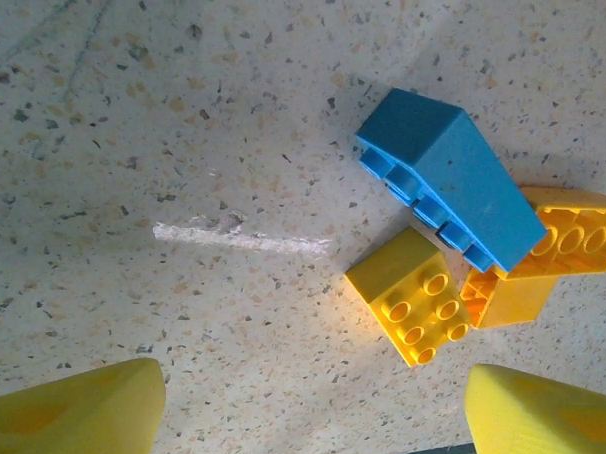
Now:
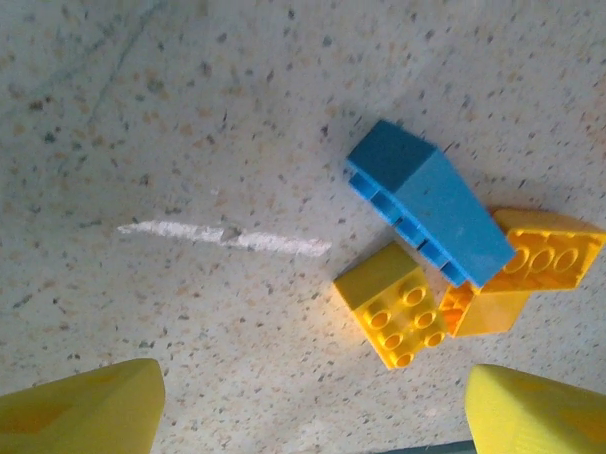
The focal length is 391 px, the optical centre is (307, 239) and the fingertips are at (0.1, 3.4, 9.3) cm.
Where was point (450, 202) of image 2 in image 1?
[476, 173]
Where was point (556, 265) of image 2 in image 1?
[586, 246]
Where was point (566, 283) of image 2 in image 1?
[596, 265]
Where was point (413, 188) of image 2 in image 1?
[436, 158]
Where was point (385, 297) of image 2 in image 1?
[404, 287]
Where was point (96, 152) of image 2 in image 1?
[75, 131]
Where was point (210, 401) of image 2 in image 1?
[217, 409]
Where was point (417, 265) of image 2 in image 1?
[437, 250]
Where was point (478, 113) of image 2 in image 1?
[497, 79]
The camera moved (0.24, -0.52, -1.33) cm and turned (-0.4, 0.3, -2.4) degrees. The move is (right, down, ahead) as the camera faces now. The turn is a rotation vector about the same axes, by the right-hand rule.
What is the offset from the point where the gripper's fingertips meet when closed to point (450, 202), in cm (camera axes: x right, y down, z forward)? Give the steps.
In image 1: (476, 173)
Lens distortion: small
With the camera's turn undone = (476, 173) rotated by (0.4, -0.3, 2.4) degrees = (476, 177)
Shift in x = 476 - 450 = 26 px
Pixels from centre = 476 - 307 = 169 px
Depth = (focal length × move right - pixels from centre × move ahead) / shift = (391 × 0.24 - 169 × (-1.33)) / 26 = (93.84 - (-224.77)) / 26 = 318.61 / 26 = 12.3 cm
Right of the camera = (x - centre x) × depth / focal length = (450 - 307) × 12.3 / 391 = 4.5 cm
Down from the camera = (y - centre y) × depth / focal length = (202 - 239) × 12.3 / 391 = -1.2 cm
From the fingertips = (right, down, depth) - fingertips = (4.5, -1.2, 12.3) - (0.1, 3.4, 9.3) = (4.4, -4.6, 3.0) cm
Would the fingertips close on that exact spot? no
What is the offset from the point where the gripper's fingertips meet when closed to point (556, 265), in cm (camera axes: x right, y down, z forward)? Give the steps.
In image 1: (586, 246)
Lens distortion: small
With the camera's turn undone = (586, 246) rotated by (0.4, -0.3, 2.4) degrees = (582, 255)
Shift in x = 582 - 556 = 26 px
Pixels from centre = 582 - 307 = 275 px
Depth = (focal length × move right - pixels from centre × move ahead) / shift = (391 × 0.24 - 275 × (-1.33)) / 26 = (93.84 - (-365.75)) / 26 = 459.59 / 26 = 17.7 cm
Right of the camera = (x - centre x) × depth / focal length = (556 - 307) × 17.7 / 391 = 11.3 cm
Down from the camera = (y - centre y) × depth / focal length = (265 - 239) × 17.7 / 391 = 1.2 cm
From the fingertips = (right, down, depth) - fingertips = (11.3, 1.2, 17.7) - (0.1, 3.4, 9.3) = (11.2, -2.2, 8.4) cm
Would the fingertips close on that exact spot? no
